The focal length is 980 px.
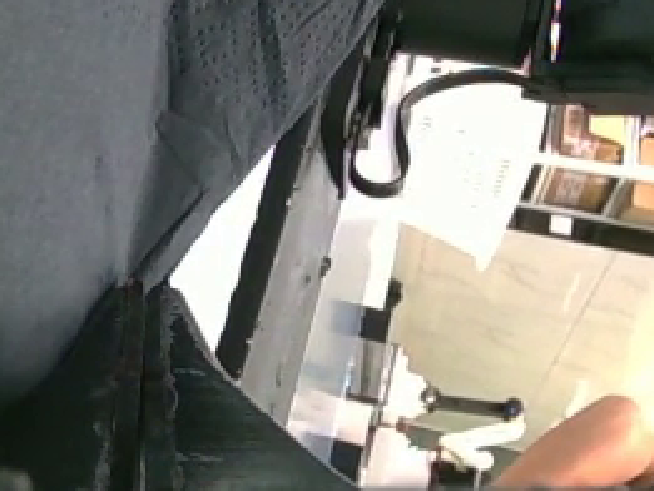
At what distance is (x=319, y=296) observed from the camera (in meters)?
0.486

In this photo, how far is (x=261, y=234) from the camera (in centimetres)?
32.2

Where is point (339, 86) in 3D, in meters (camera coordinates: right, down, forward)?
(0.004, -0.061, 0.379)

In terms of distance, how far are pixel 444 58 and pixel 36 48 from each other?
1.190 ft

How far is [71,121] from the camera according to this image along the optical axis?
10.7 centimetres

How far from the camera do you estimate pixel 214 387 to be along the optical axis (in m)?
0.103

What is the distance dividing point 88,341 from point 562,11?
13.18 inches

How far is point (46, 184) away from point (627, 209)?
4528 millimetres

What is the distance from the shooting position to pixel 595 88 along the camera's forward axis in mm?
409

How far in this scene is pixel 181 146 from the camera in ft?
0.477

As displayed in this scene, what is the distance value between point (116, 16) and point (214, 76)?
0.101 feet

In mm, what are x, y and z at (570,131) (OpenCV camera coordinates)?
(1005, -488, 4356)

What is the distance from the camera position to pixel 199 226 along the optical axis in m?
0.159

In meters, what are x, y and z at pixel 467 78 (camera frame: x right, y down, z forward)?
(0.058, -0.071, 0.427)

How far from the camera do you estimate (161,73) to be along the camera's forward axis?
0.136m

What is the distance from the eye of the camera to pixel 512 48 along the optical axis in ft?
1.388

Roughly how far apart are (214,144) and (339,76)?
23.8 centimetres
